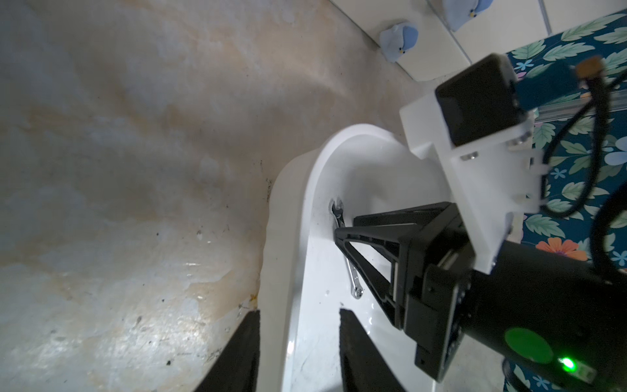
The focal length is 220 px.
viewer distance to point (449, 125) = 103 millimetres
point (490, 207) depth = 107 millimetres
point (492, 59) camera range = 91 millimetres
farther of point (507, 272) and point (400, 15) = point (400, 15)
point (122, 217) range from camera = 118 millimetres
